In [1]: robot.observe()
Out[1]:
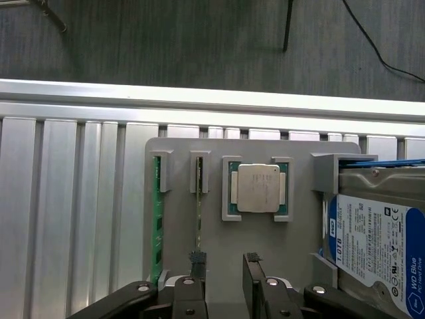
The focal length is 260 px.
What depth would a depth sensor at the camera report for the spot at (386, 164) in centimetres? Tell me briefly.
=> The camera depth at the spot at (386, 164) is 17.3 centimeters.
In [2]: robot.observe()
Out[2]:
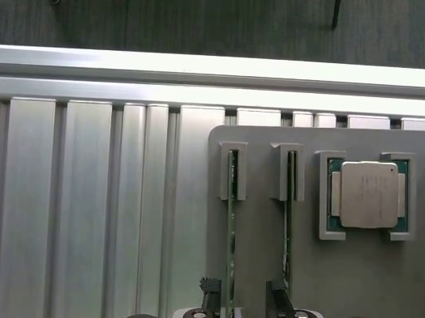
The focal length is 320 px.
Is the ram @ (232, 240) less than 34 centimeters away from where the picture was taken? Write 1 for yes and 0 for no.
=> 1
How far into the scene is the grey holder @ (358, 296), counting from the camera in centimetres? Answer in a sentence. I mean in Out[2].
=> The camera sees the grey holder @ (358, 296) at a depth of 20.9 centimeters.
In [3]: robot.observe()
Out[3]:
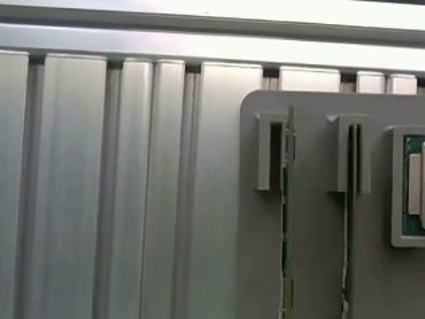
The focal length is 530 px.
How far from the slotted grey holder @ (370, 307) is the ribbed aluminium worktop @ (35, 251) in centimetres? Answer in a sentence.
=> The ribbed aluminium worktop @ (35, 251) and the slotted grey holder @ (370, 307) sit about 16.9 centimeters from each other.
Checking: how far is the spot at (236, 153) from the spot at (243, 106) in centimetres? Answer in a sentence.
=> The spot at (243, 106) lies at a distance from the spot at (236, 153) of about 2.4 centimeters.
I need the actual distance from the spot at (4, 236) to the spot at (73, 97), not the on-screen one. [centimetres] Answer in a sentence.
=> The Euclidean distance from the spot at (4, 236) to the spot at (73, 97) measures 7.8 centimeters.
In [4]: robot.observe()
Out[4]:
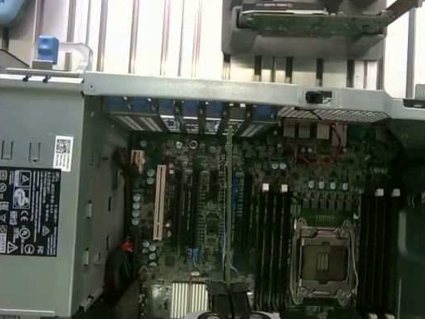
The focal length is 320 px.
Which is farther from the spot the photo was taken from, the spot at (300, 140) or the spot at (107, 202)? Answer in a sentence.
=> Of the spot at (300, 140) and the spot at (107, 202), the more remote from the camera is the spot at (300, 140).
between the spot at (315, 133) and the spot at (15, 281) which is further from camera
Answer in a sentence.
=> Between the spot at (315, 133) and the spot at (15, 281), the object deeper in the scene is the spot at (315, 133).
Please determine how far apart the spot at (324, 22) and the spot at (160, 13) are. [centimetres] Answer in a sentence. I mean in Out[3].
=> A string stretched from the spot at (324, 22) to the spot at (160, 13) would measure 8.4 centimeters.
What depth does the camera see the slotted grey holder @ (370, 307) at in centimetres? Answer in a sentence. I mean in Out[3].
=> From where the picture was taken, the slotted grey holder @ (370, 307) is about 25.1 centimeters away.
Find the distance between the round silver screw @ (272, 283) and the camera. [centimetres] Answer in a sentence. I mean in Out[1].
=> Along the camera's viewing axis, the round silver screw @ (272, 283) is 10.4 centimeters out.
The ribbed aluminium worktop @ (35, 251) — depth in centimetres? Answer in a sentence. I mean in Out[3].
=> The camera is separated from the ribbed aluminium worktop @ (35, 251) by 27.2 centimeters.
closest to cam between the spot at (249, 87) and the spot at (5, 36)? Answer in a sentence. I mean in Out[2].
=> When the spot at (249, 87) and the spot at (5, 36) are compared by distance to the camera, the closer is the spot at (249, 87).
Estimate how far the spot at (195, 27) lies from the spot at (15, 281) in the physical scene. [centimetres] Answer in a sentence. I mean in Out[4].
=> The distance of the spot at (15, 281) from the spot at (195, 27) is about 33.9 centimeters.
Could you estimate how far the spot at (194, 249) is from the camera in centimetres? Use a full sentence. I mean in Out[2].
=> The distance from the camera to the spot at (194, 249) comes out to 21.9 centimeters.
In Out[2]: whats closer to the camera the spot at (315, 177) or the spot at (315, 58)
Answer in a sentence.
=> When the spot at (315, 177) and the spot at (315, 58) are compared by distance to the camera, the closer is the spot at (315, 177).
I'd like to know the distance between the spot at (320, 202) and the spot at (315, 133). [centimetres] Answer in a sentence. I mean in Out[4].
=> Taking depth into account, the spot at (320, 202) and the spot at (315, 133) are 8.4 centimeters apart.
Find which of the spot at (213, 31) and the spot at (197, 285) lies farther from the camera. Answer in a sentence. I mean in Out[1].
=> Out of the spot at (213, 31) and the spot at (197, 285), the one further from the camera is the spot at (213, 31).
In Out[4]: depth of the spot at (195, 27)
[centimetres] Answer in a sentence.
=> The photo places the spot at (195, 27) at a depth of 41.2 centimeters.
